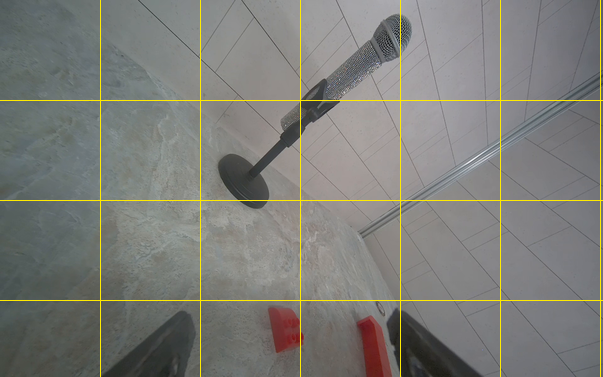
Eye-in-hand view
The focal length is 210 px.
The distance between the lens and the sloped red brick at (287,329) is 240 mm.
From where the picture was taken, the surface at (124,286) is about 160 mm away.
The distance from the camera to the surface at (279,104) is 472 mm.
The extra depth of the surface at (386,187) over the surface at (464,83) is 219 mm.
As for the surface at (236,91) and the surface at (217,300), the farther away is the surface at (236,91).
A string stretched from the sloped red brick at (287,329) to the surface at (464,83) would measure 696 mm.
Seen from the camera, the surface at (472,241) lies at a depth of 707 mm.
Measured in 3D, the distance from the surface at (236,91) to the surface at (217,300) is 373 mm.
